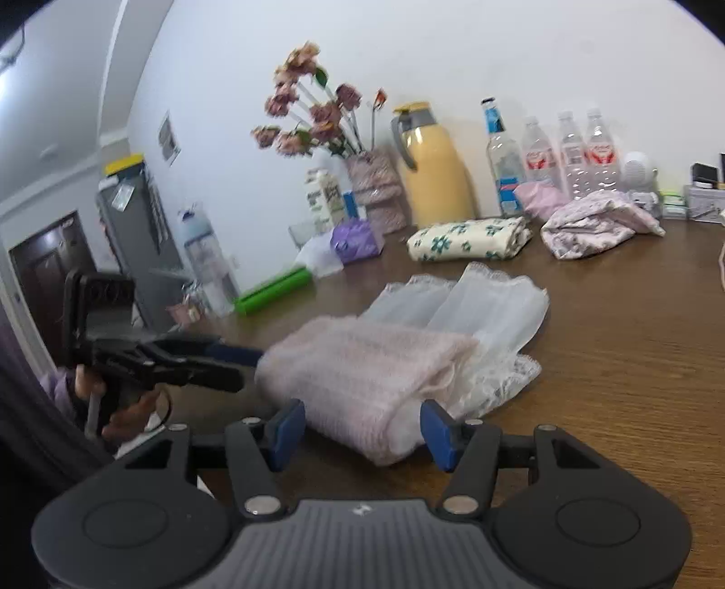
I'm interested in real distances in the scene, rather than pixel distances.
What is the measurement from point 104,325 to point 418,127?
2.335 ft

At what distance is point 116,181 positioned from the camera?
85.07 inches

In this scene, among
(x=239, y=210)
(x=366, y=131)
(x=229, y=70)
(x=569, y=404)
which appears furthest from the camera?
(x=239, y=210)

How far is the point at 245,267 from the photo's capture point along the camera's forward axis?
6.051ft

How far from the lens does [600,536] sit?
0.128ft

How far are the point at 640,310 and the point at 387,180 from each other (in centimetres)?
74.5

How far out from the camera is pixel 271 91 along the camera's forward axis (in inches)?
41.15

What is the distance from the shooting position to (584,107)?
48.0cm

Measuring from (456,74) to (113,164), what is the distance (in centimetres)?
300.0

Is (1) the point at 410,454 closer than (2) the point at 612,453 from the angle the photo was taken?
No

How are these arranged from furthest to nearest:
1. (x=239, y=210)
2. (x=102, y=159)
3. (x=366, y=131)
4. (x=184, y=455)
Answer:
(x=102, y=159), (x=239, y=210), (x=366, y=131), (x=184, y=455)

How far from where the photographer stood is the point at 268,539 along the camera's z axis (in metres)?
0.045

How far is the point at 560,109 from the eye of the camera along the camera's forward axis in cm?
52.0

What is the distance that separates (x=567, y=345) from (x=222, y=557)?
0.279 meters

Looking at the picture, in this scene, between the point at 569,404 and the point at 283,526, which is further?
the point at 569,404

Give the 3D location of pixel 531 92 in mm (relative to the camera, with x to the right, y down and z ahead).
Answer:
(365, -514, 539)

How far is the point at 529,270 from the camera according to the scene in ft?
1.307

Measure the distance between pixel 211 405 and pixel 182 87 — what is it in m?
2.054

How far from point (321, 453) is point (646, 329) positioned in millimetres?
288

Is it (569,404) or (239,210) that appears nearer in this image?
(569,404)

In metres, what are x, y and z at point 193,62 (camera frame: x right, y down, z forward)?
(-0.924, -1.441, 1.240)

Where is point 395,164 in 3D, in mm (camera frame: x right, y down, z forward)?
(90, -461, 879)

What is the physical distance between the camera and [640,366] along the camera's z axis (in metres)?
0.187
